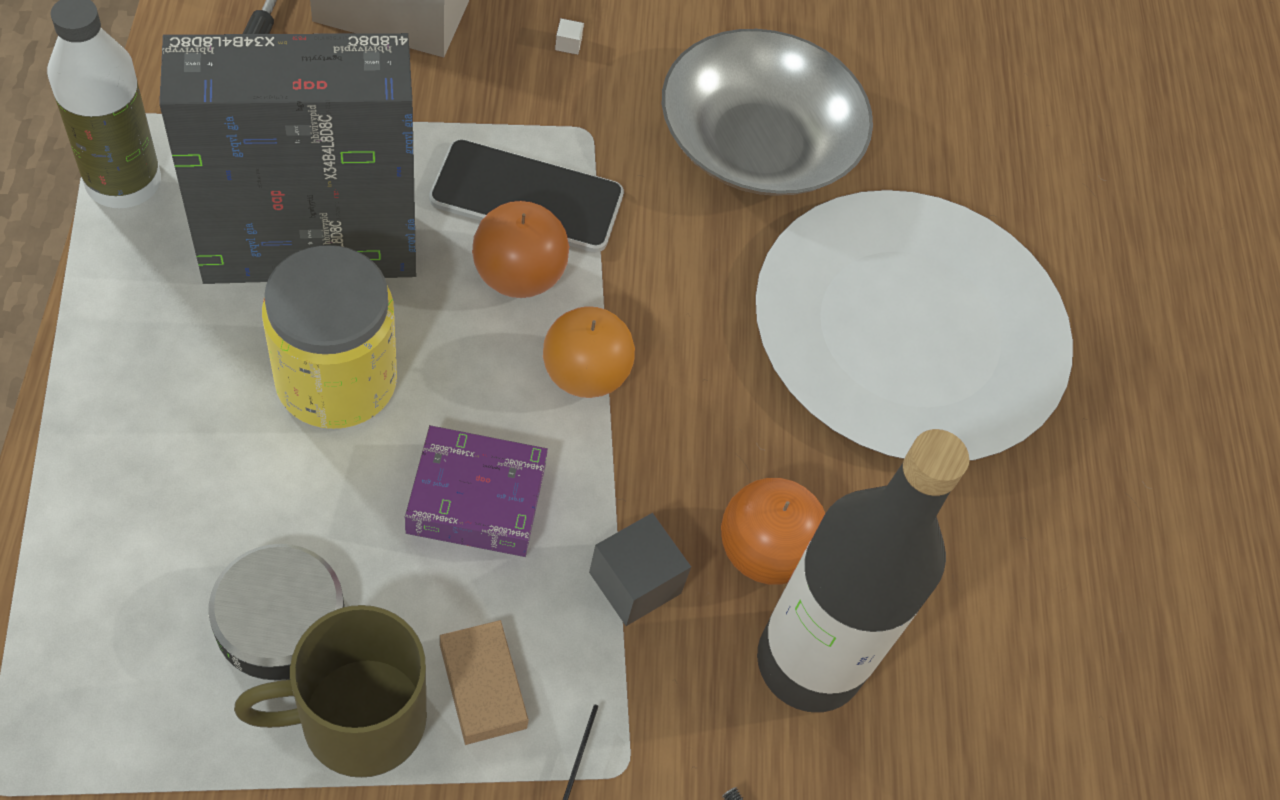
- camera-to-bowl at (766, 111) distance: 1247 millimeters
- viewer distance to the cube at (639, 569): 972 millimeters
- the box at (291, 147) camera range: 975 millimeters
